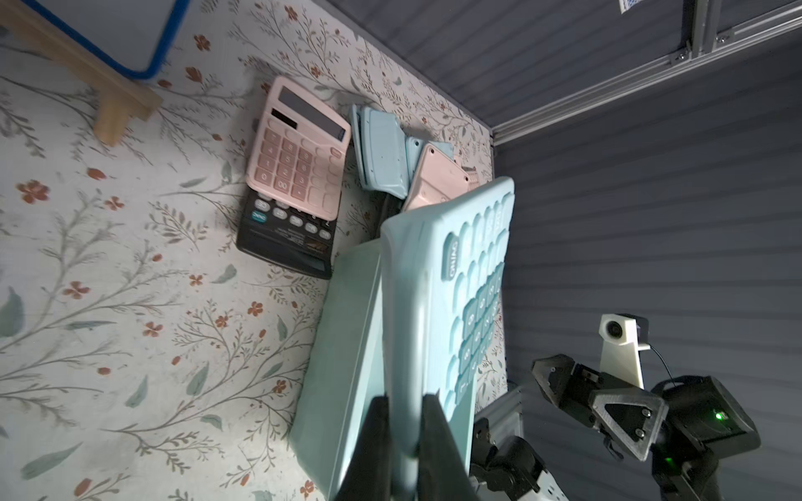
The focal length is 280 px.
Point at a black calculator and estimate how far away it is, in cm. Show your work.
Position in the image: (282, 235)
Edges: (241, 218), (331, 251)
Size in pixels = sqrt((331 - 241)^2 + (251 - 218)^2) = 96 px
True size ≈ 11.7 cm
Depth = focal length * true size / size in pixels = 280 * 11.7 / 96 = 34.1 cm
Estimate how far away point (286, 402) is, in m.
0.353
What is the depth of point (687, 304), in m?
0.593
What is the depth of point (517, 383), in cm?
82.9
